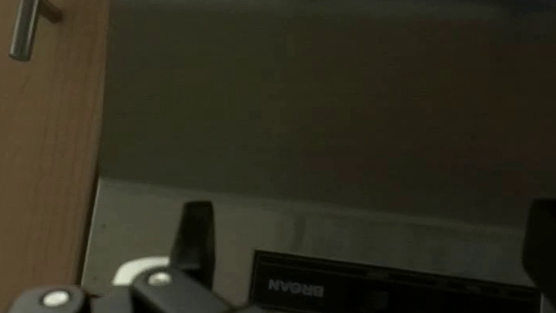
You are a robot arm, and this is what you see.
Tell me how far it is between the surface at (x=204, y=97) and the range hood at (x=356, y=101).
About 2.6 inches
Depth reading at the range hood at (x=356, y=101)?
About 9.4 inches
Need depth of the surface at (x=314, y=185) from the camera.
About 11.8 inches
